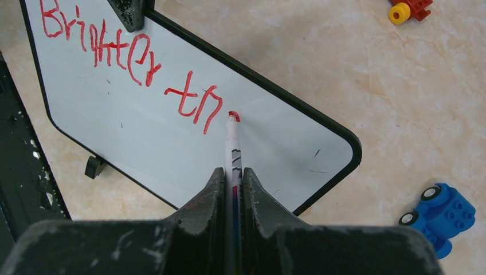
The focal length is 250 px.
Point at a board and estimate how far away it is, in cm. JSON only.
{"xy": [142, 88], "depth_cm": 20.8}
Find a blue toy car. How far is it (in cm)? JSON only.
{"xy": [441, 217], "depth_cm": 30.7}
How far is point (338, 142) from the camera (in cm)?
16.5
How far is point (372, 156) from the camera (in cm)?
35.0
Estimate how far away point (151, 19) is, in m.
0.167
